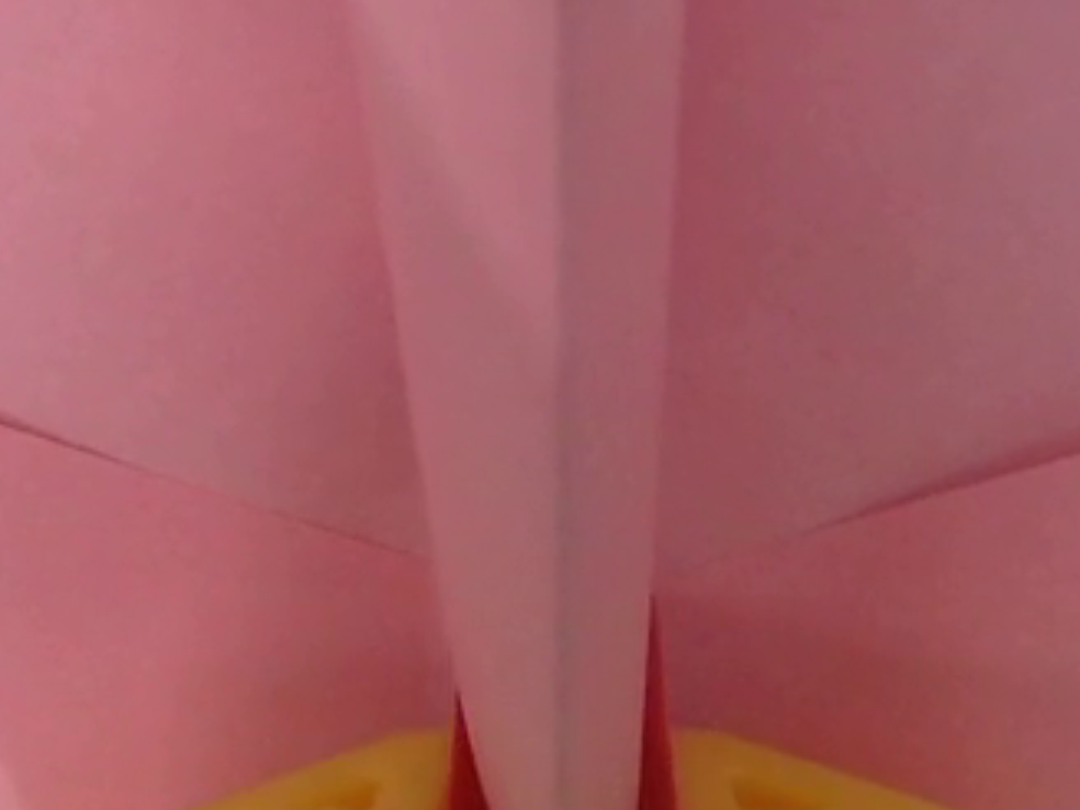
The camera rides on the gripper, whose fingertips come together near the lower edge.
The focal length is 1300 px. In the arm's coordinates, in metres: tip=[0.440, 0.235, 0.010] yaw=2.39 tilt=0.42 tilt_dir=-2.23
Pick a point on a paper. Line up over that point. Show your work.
Paper: pixel (558, 74)
Where the gripper would land: (563, 789)
Gap right in the picture ≈ 0.000 m
Gap up in the picture ≈ 0.050 m
Picture right, in the arm's axes = (cos(yaw), sin(yaw)) = (cos(2.39), sin(2.39)) = (-0.731, 0.683)
Picture up, in the arm's axes = (-sin(yaw), cos(yaw)) = (-0.683, -0.731)
Move = gap right * picture right + gap up * picture up = 0.000 * (-0.731, 0.683) + 0.050 * (-0.683, -0.731) = (-0.034, -0.037) m
New position = tip + move = (0.440, 0.235) + (-0.034, -0.037) = (0.406, 0.198) m
Length of the move = sqrt((-0.034)^2 + (-0.037)^2) = 0.050 m
Lined up before moving (within 0.02 m)? 0.050 >= 0.02, so no
